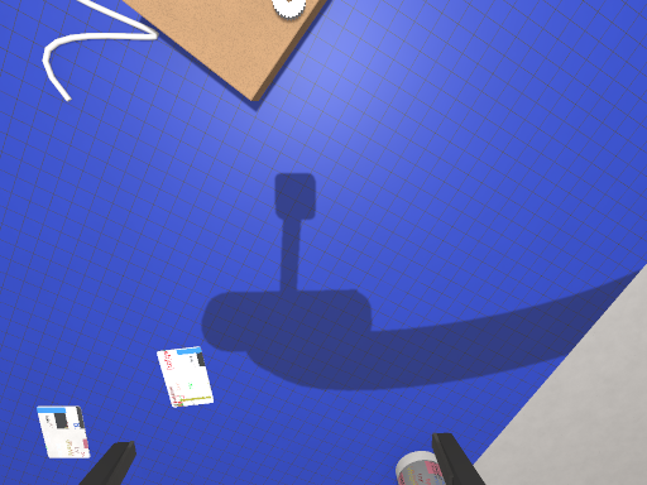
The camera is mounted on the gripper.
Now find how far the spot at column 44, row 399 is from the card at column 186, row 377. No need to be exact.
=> Estimated: 18 cm.
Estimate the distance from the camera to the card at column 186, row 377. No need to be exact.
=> I'd estimate 49 cm.
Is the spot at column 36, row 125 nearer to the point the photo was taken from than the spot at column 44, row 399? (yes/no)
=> yes
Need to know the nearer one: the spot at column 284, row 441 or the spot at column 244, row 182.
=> The spot at column 244, row 182, I think.
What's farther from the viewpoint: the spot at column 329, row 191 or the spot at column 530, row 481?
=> The spot at column 530, row 481 is further away.
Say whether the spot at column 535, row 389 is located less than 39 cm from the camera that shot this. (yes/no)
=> no
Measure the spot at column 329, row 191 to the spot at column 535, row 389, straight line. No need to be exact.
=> I get 39 cm.
